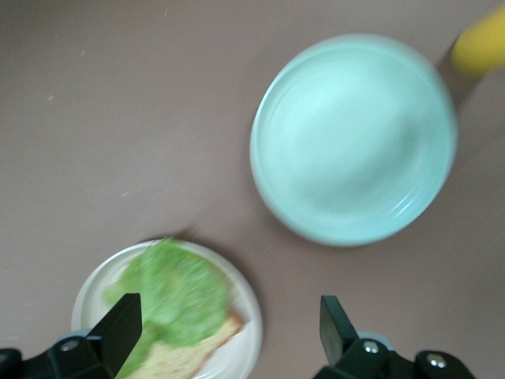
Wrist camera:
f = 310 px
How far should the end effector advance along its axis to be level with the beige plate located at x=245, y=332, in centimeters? The beige plate located at x=245, y=332 is 15.9 cm ahead.
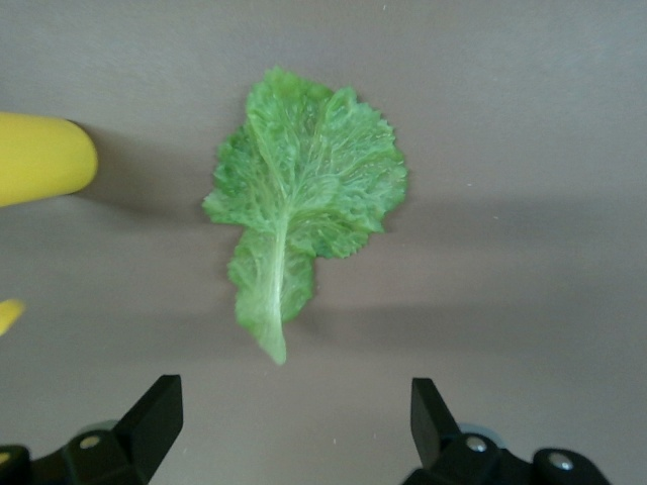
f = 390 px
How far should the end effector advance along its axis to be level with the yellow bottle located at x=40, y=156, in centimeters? The yellow bottle located at x=40, y=156 is 4.8 cm ahead.
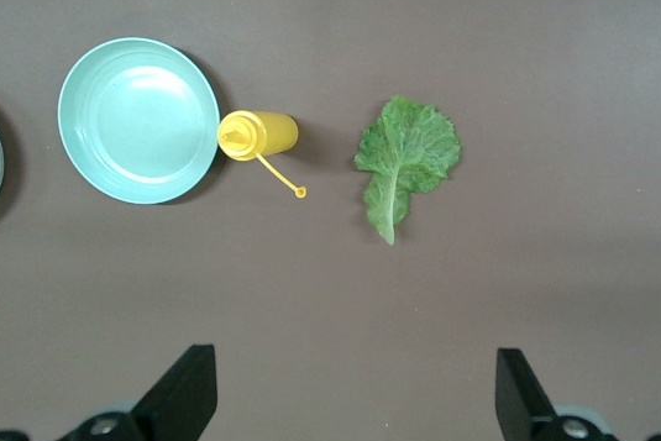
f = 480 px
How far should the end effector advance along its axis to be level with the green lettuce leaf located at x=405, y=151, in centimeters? The green lettuce leaf located at x=405, y=151 is 41.8 cm ahead.
